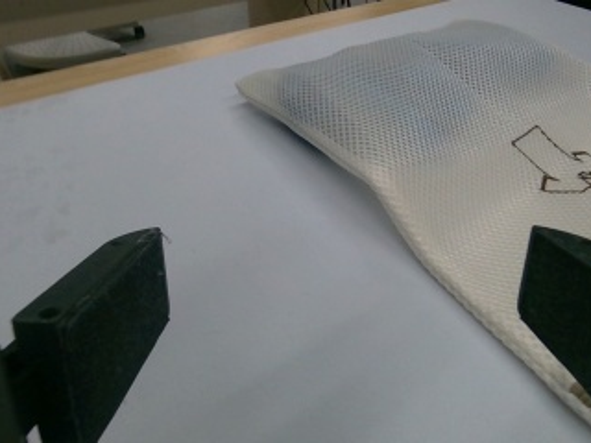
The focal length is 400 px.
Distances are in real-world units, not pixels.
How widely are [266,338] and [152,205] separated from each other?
4.58 inches

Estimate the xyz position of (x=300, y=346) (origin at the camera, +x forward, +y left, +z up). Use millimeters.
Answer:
(183, -2, -57)

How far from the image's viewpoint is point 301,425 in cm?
15.9

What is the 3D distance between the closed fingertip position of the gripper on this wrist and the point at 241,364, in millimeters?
91

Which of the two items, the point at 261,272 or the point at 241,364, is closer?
the point at 241,364

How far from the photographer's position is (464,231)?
0.728 feet

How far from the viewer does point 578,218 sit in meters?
0.23

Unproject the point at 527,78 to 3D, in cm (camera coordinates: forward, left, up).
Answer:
(30.8, -18.0, 11.2)

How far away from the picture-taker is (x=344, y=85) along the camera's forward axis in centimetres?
26.6

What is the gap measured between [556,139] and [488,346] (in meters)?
0.18

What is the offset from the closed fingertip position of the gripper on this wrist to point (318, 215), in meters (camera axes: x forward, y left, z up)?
(0.128, -0.003, 0.011)

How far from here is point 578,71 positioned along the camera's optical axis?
32.7 centimetres

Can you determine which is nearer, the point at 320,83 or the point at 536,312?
the point at 536,312

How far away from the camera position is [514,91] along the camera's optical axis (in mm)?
299

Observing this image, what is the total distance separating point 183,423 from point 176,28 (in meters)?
1.87

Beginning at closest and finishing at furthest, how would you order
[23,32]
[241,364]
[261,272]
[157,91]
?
[241,364], [261,272], [157,91], [23,32]

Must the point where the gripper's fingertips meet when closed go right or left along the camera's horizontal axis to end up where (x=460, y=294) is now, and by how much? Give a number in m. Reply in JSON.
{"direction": "right", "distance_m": 0.072}

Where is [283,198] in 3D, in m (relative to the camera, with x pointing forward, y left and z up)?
(0.252, 0.008, 0.015)

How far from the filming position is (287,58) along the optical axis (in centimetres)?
39.3

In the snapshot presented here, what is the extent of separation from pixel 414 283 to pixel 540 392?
7.1 centimetres

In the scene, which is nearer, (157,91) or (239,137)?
(239,137)

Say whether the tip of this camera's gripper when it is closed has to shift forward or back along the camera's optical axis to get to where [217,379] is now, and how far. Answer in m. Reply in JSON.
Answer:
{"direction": "forward", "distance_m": 0.059}

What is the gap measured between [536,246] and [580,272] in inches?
0.51

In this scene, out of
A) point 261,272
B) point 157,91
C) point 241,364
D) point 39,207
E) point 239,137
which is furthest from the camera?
point 157,91

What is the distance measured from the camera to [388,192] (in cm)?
22.2

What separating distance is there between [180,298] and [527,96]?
287mm

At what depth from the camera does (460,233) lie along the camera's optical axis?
0.725 feet
